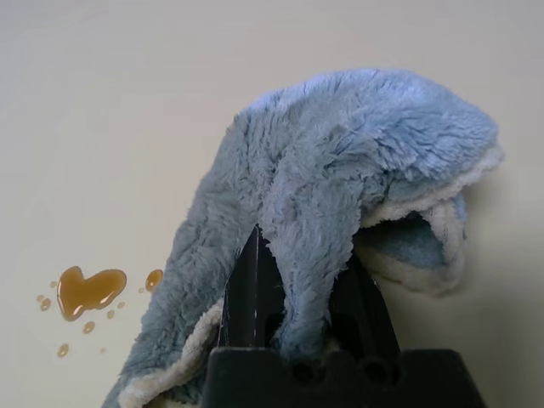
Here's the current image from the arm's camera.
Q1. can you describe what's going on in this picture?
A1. a black gripper is holding a fluffy blue-grey cloth with a whitish edge over a pale, plain surface. off to the left there's a small spill of amber-brown liquid with some droplets scattered around it.

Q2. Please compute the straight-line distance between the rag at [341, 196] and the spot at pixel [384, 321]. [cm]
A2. Straight line: 3.3 cm.

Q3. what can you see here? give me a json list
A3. ["blue-grey fluffy cloth", "brown liquid spill", "black gripper", "pale surface"]

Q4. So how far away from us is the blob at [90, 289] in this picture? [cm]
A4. The camera is 15.5 cm from the blob at [90, 289].

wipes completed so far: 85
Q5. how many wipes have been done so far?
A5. 85 wipes

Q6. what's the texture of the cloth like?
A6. soft and fluffy

